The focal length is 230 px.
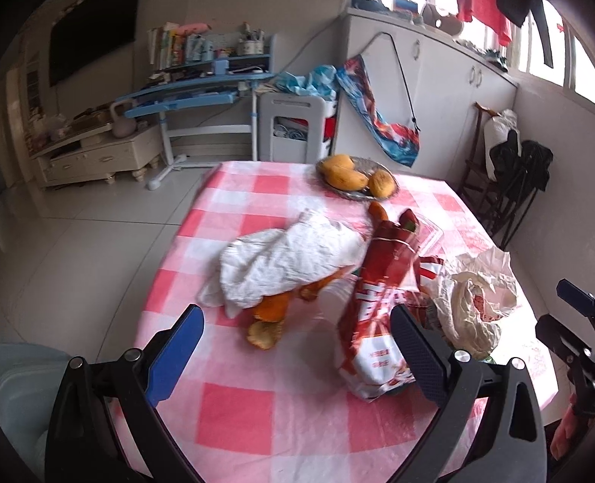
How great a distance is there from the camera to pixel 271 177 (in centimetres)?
39.2

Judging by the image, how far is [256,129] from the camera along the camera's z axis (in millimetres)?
1181

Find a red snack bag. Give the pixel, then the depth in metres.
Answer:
(380, 309), 0.142 metres

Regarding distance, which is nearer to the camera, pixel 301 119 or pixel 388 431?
pixel 388 431

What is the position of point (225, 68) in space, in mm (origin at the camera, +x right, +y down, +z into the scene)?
(-332, -806, 823)

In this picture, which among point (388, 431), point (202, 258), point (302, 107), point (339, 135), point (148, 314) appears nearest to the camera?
point (388, 431)

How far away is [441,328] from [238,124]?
1.474 meters

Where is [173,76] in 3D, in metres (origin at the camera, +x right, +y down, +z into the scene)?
(-0.760, -1.021, 1.013)

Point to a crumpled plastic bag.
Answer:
(474,298)

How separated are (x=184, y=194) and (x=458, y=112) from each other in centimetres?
166.3

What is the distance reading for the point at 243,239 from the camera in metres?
0.251

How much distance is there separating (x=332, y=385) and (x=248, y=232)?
0.202 meters

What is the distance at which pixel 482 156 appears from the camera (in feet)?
3.559

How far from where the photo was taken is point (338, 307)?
178 millimetres

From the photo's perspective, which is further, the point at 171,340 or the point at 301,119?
the point at 301,119

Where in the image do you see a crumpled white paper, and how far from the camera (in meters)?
[285,260], 0.211 meters

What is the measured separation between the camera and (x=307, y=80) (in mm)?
967

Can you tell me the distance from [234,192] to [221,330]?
0.225 m

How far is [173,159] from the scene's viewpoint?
4.519 feet

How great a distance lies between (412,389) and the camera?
15.4cm
